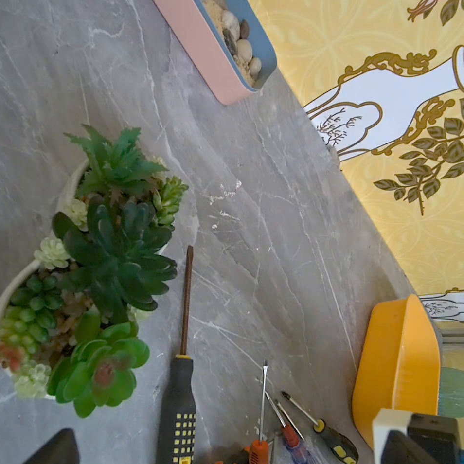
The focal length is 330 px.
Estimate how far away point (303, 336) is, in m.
0.428
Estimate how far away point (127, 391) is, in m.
0.195
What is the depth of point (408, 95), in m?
0.493
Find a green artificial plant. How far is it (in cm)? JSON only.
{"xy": [91, 380], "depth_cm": 18.0}
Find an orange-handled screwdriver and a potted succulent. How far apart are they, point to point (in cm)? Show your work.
Orange-handled screwdriver: at (257, 451), depth ~ 31.4 cm
Potted succulent: at (72, 307), depth ~ 19.4 cm
Gap across the image ~ 18.9 cm
Depth gap = 31.4 - 19.4 = 12.0 cm
Distance = sqrt(gap across the image**2 + depth gap**2) = sqrt(18.9**2 + 12.0**2) = 22.4 cm
